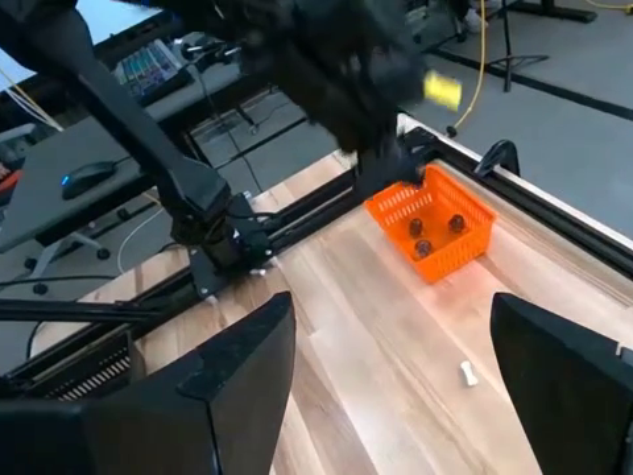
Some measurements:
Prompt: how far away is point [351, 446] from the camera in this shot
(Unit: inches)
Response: 16.1 inches

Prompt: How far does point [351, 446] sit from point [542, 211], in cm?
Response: 35.0 centimeters

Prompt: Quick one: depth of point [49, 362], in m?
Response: 0.666 meters

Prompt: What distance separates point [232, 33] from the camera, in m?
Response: 0.351 meters

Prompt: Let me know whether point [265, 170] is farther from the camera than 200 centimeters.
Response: Yes

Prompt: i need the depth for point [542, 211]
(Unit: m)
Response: 0.501 meters

